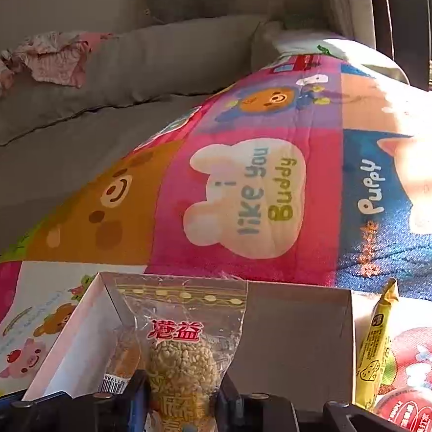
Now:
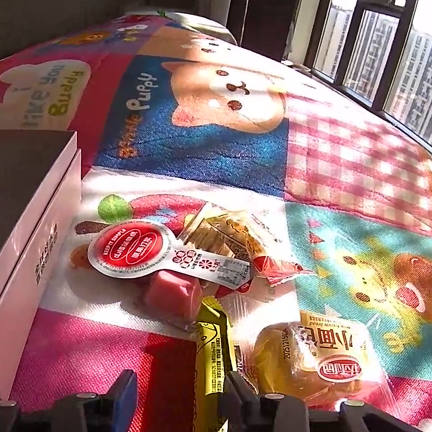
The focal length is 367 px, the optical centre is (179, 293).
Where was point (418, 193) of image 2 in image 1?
out of view
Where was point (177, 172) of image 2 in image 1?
[421, 292]
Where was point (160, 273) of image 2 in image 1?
out of view
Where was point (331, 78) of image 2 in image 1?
out of view
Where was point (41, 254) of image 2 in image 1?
out of view
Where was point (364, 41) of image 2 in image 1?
out of view
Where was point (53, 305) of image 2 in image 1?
out of view
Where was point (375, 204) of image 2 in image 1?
out of view
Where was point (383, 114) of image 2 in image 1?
out of view
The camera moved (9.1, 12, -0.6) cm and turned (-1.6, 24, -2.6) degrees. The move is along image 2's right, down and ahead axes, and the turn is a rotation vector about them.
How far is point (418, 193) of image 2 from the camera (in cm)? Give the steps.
Match in image 1: out of view, so can't triangulate
Depth by eye ≈ 36.2 cm
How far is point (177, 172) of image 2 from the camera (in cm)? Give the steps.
Match in image 1: (421, 292)
Lens distortion: too large to triangulate
Depth by eye ≈ 35.3 cm
